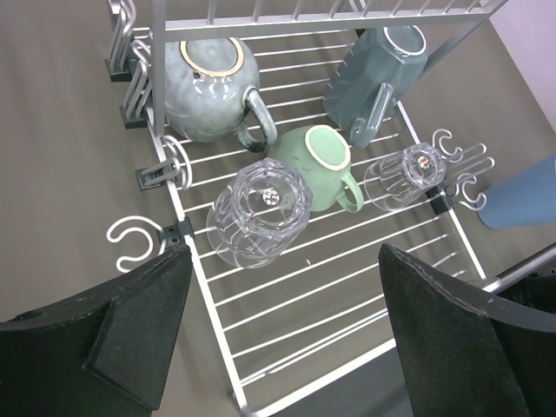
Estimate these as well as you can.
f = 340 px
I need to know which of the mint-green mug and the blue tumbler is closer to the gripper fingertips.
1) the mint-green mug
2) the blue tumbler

1

